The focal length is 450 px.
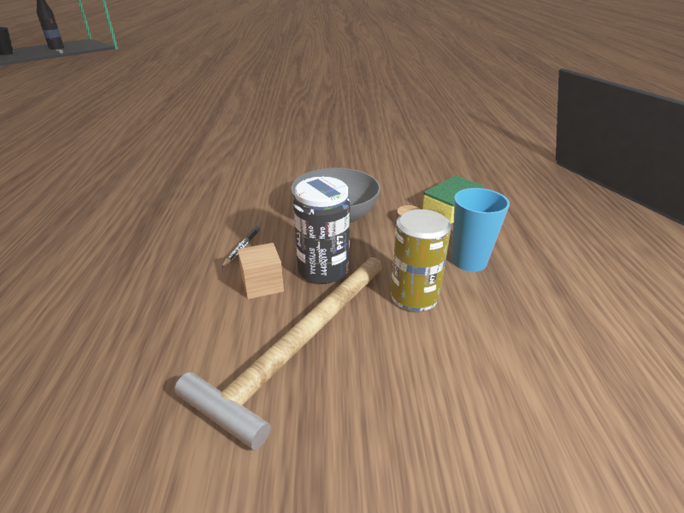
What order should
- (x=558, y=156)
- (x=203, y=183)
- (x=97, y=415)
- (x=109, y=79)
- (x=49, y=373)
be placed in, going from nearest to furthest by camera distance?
(x=97, y=415)
(x=49, y=373)
(x=203, y=183)
(x=558, y=156)
(x=109, y=79)

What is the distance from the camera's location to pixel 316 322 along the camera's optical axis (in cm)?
54.8

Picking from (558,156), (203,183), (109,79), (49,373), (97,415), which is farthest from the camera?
(109,79)

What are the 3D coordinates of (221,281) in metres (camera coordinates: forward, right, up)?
(0.647, -0.172, -0.036)

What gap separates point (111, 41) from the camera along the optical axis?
214.2 cm

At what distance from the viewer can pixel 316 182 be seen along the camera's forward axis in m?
0.604

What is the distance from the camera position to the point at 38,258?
0.692 metres

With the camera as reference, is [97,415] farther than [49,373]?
No

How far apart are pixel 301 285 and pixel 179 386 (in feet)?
0.741

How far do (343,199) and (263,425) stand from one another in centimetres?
28.8

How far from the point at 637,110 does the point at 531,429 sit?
0.591 meters

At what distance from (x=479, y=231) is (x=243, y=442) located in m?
0.400

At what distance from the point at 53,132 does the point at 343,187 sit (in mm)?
944

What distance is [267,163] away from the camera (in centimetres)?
98.6

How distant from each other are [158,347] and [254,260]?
15.9 cm

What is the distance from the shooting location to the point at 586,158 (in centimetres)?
90.3

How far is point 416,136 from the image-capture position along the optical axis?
1.125 m

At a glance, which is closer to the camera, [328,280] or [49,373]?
[49,373]

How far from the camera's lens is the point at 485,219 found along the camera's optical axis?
0.605m

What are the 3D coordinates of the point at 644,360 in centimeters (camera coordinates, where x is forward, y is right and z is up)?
(52.8, 35.4, -12.2)

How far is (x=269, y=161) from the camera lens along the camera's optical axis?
3.272 feet

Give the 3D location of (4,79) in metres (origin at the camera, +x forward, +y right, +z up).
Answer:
(1.558, -1.166, 0.610)
